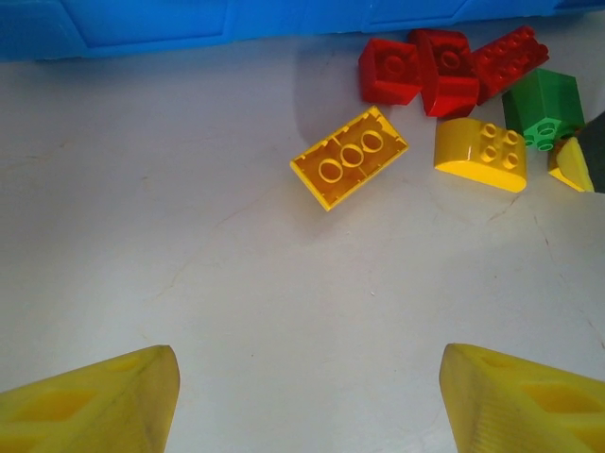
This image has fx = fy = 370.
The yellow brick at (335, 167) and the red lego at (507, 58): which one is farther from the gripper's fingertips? red lego
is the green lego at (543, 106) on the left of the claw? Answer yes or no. No.
